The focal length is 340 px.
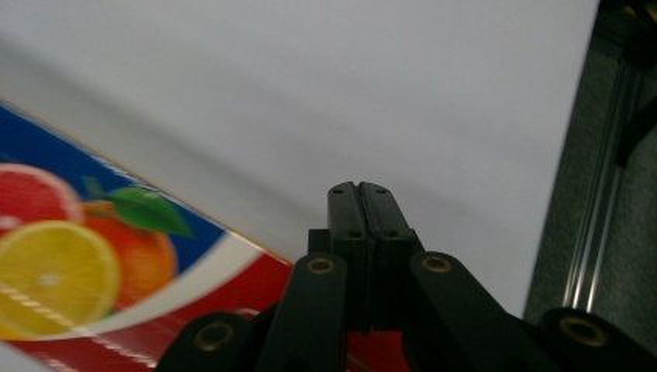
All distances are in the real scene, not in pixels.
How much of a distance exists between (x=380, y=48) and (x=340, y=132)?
5.4 cm

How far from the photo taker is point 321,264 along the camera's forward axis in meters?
0.068

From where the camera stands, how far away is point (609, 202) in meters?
1.040

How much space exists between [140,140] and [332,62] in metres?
0.102

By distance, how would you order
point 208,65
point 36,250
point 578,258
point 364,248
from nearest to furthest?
point 364,248 → point 36,250 → point 208,65 → point 578,258

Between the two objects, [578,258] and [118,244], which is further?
[578,258]

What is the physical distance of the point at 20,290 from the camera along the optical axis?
0.443 feet

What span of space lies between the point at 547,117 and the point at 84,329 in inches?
9.98

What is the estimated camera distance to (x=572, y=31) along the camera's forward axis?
0.208 metres

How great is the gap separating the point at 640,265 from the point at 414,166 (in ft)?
4.114

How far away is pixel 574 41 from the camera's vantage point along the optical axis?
20.7 centimetres

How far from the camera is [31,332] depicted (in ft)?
0.435

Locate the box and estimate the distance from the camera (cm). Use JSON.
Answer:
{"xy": [99, 262], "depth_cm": 14.1}

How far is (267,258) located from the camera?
15.0cm

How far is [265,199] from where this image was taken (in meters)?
0.160

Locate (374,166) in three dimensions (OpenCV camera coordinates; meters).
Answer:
(0.023, -0.010, 0.171)

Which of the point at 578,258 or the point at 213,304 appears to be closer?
the point at 213,304

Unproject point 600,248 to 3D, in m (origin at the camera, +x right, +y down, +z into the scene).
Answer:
(0.820, 0.190, 1.005)
